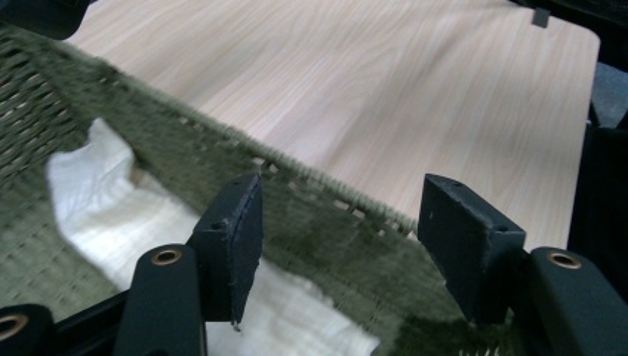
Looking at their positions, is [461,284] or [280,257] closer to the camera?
[461,284]

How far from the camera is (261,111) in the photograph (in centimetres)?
33.8

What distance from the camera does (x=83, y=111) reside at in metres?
0.26

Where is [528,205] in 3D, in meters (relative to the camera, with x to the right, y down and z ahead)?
(0.205, 0.026, 0.307)

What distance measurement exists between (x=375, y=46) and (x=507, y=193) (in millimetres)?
234

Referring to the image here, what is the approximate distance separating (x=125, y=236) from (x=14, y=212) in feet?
0.32

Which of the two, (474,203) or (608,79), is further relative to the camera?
(608,79)

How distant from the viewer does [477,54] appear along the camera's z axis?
1.369ft

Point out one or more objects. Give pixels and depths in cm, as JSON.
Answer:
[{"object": "cloth", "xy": [119, 215], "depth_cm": 26.0}]

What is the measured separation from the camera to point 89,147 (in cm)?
27.6

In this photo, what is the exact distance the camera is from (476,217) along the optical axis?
7.6cm

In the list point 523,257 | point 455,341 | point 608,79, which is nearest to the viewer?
point 523,257

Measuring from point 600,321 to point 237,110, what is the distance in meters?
0.33

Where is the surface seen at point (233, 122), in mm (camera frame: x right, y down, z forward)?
(-83, -57, 329)

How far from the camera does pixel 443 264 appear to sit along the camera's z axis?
0.09 metres

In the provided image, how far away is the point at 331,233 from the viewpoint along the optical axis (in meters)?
0.20

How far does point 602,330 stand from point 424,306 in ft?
0.55

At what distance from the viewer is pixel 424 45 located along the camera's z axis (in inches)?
16.47
